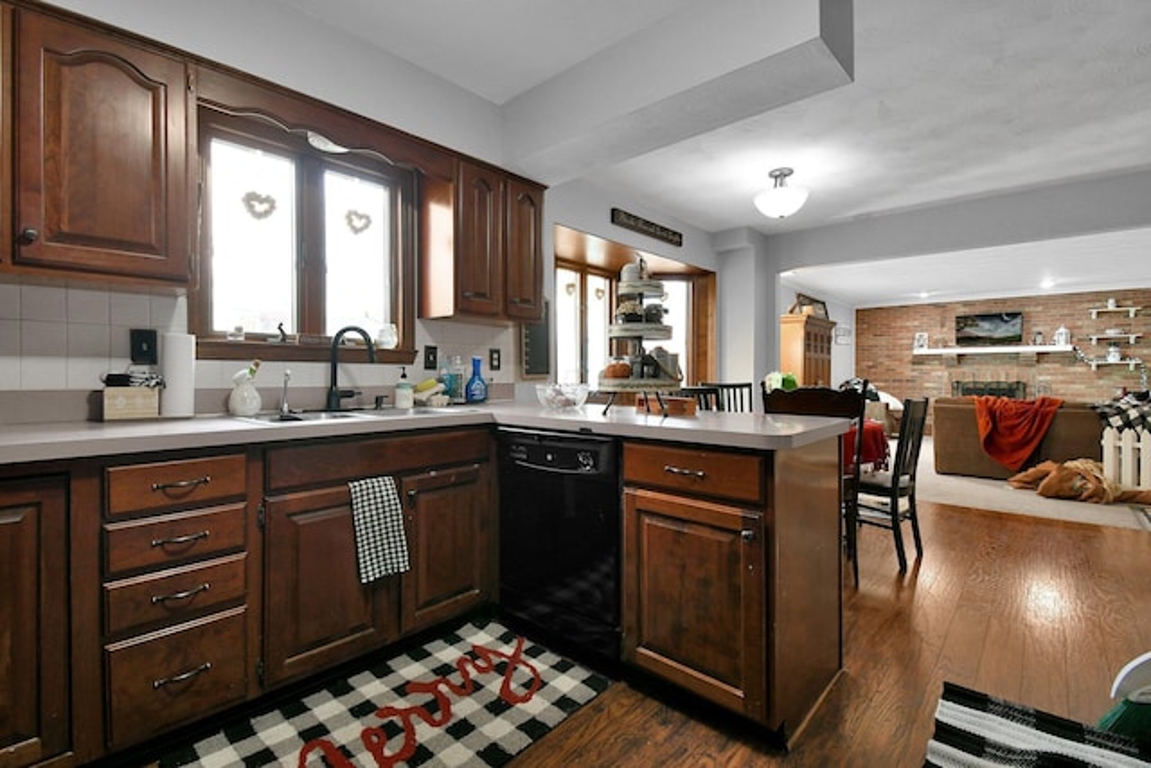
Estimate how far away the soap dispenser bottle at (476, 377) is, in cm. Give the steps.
Endpoints: (476, 356), (476, 403)
Actual size ≈ 26.7 cm
Apparent size = 403 - 356 = 47 px
Focal length ≈ 550 px
Distance from the camera = focal length * actual size / apparent size = 550 * 26.7 / 47 = 312.4 cm
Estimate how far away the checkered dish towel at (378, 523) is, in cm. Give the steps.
Endpoints: (371, 477), (384, 578)
Actual size ≈ 36.5 cm
Apparent size = sqrt((384 - 371)^2 + (578 - 477)^2) = 102 px
Distance from the camera = focal length * actual size / apparent size = 550 * 36.5 / 102 = 196.8 cm
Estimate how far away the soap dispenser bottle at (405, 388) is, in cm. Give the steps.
Endpoints: (404, 367), (404, 409)
Actual size ≈ 20.9 cm
Apparent size = 409 - 367 = 42 px
Distance from the camera = focal length * actual size / apparent size = 550 * 20.9 / 42 = 273.7 cm
